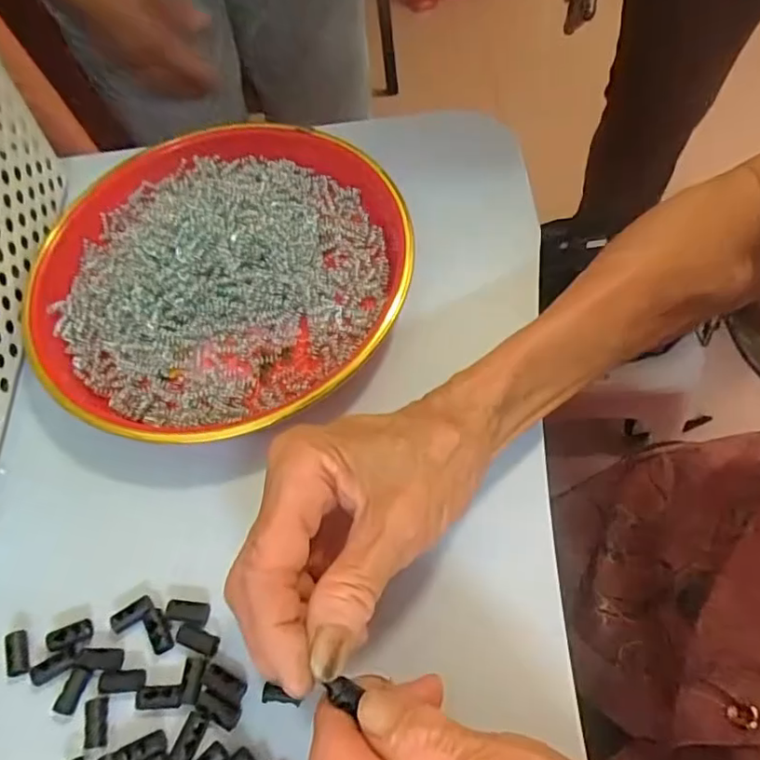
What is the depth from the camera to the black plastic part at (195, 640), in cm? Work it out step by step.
Edges: (176, 632), (218, 648)
Real size across the view ≈ 1.9 cm
Apparent size = √((218 - 176)² + (648 - 632)²) = 45 px
Focal length ≈ 590 px
Distance = focal length × real size / apparent size = 590 × 1.9 / 45 = 24.9 cm
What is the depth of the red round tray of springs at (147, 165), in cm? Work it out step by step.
Edges: (26, 285), (411, 282)
Real size across the view ≈ 22.4 cm
Apparent size = √((411 - 26)² + (285 - 282)²) = 385 px
Distance = focal length × real size / apparent size = 590 × 22.4 / 385 = 34.3 cm
